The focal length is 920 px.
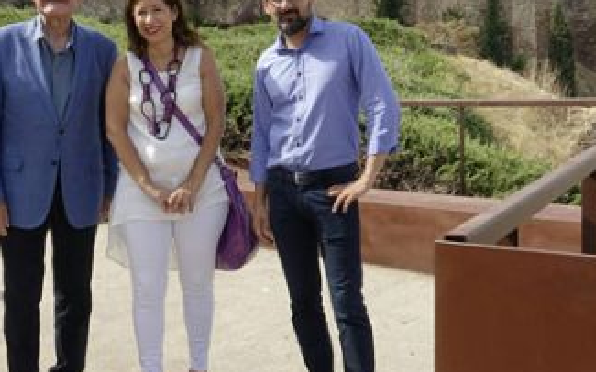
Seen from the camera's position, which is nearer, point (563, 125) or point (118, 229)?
point (118, 229)

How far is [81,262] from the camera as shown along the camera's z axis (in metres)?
3.61

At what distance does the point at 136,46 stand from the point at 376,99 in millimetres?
940

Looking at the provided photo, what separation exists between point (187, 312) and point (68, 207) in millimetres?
625

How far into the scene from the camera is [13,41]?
11.4ft

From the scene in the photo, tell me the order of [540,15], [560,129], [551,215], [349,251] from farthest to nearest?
1. [540,15]
2. [560,129]
3. [551,215]
4. [349,251]

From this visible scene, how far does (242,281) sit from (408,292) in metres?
1.03

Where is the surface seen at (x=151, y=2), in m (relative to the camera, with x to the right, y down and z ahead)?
(-0.55, -0.68, 3.42)

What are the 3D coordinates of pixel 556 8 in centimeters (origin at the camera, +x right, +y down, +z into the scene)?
(1181, -815, 4249)

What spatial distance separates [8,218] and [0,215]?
4cm

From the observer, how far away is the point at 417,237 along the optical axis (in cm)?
589

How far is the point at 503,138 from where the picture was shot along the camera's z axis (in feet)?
43.5

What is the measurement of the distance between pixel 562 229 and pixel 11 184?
3.23 m

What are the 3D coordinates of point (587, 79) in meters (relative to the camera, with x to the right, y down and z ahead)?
(14.04, -5.17, 45.17)

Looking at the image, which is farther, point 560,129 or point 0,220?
point 560,129

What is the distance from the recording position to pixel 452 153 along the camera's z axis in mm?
7246

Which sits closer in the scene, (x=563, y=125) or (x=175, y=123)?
(x=175, y=123)

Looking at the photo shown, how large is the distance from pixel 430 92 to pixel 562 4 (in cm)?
3284

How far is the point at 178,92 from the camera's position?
11.5 feet

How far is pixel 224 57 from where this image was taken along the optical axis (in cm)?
1220

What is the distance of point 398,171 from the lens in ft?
24.2

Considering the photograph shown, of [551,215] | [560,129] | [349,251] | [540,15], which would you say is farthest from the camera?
[540,15]

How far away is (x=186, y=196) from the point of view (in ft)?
11.3
